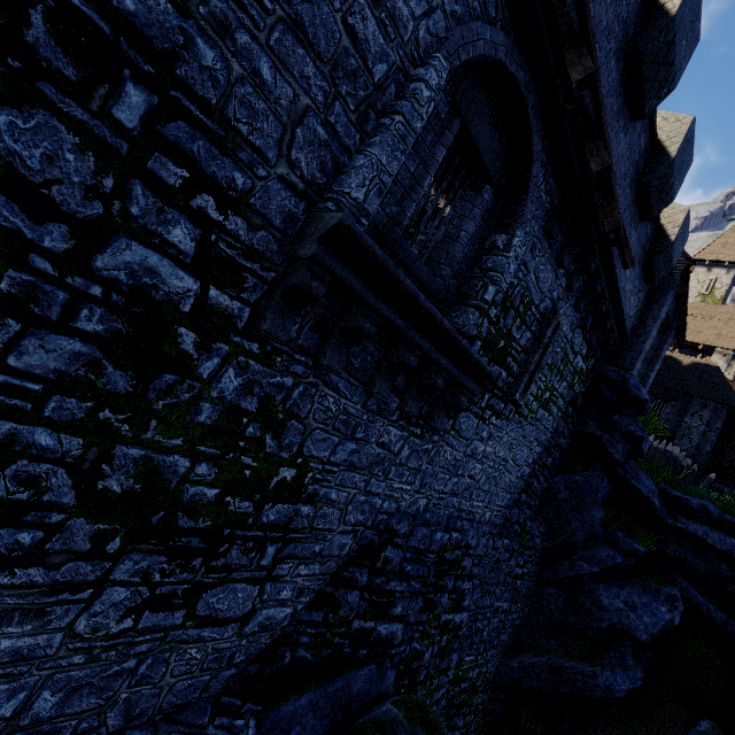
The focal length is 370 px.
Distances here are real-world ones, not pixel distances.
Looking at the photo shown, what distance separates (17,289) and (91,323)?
0.46m

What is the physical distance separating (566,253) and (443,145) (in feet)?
13.9

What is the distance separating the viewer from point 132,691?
13.6 feet

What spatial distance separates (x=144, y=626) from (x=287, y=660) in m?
2.61

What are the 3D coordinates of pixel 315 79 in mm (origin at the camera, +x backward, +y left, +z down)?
(-3461, 492, -2709)

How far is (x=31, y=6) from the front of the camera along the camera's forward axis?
7.32ft

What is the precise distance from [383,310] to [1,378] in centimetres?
333

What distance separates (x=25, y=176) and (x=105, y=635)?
4.22 m

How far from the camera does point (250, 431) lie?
13.6 ft

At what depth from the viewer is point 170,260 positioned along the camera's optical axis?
3123 mm

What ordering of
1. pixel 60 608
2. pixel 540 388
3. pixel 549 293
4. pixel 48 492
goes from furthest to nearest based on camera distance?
pixel 540 388
pixel 549 293
pixel 60 608
pixel 48 492

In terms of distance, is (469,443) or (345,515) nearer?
(345,515)

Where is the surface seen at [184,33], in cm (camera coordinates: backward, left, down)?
(-274, 136, -249)

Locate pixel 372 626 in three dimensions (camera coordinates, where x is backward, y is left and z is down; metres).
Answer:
(-6.55, -0.09, 4.62)

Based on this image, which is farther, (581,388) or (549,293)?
(581,388)

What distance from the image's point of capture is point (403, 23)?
3887 mm

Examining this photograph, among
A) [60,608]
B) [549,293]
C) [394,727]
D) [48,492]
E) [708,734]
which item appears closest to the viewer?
[48,492]

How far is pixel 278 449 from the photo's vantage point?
449 centimetres

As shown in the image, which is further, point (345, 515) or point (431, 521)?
point (431, 521)

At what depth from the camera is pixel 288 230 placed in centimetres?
374

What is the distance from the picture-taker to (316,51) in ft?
11.1

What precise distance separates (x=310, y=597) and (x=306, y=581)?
414mm

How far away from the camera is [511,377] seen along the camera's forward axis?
26.8 feet
